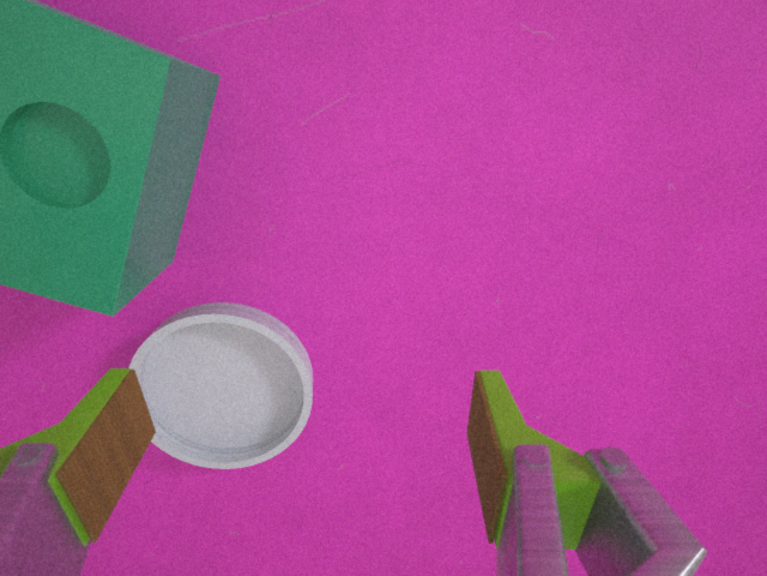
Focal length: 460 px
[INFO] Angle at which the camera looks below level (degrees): 69
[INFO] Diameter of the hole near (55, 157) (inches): 1.1
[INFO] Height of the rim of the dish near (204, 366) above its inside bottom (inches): 0.4
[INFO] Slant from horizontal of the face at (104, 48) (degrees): 0
